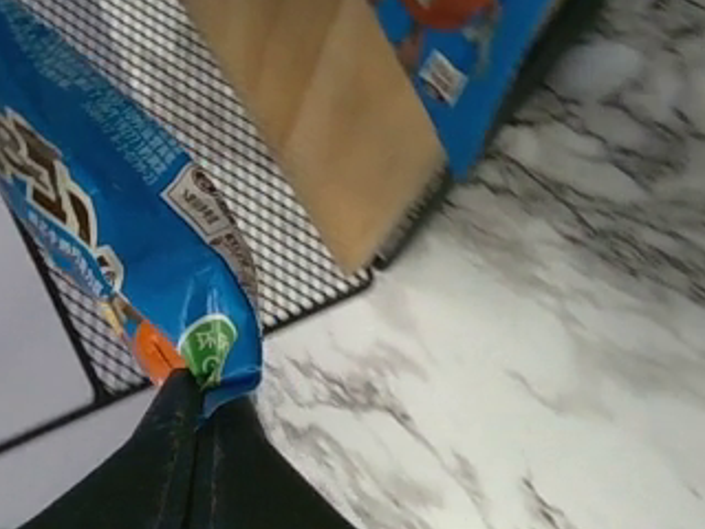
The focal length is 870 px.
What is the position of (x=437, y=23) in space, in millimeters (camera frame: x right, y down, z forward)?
(14, -41, 149)

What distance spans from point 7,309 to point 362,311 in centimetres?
23.5

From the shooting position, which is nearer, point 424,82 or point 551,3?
point 551,3

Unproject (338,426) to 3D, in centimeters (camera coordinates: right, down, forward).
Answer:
(-0.7, 7.1, 38.1)

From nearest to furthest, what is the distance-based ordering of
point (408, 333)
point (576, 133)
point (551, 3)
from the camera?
point (551, 3) → point (576, 133) → point (408, 333)

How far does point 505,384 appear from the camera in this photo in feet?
0.805

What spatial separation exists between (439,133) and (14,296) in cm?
35.2

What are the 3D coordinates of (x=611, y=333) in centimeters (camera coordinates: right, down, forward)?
(5.6, 1.5, 19.7)

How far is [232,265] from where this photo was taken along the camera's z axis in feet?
0.447

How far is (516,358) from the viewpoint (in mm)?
234

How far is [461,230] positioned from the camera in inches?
9.11

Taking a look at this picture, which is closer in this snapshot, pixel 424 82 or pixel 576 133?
pixel 424 82

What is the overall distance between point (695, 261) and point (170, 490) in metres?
0.117

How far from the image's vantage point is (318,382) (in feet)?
1.247

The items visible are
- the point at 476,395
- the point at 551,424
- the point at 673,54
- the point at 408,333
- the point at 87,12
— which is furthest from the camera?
the point at 87,12

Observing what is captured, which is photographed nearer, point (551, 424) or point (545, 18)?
point (545, 18)

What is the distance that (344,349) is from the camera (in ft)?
1.098

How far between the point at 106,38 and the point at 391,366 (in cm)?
24.9

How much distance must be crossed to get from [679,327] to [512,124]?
0.055m

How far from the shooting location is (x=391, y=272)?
0.901ft

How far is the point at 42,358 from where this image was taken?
0.457 meters

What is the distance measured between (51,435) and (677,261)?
1.229 feet

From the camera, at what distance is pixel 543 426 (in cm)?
23.7
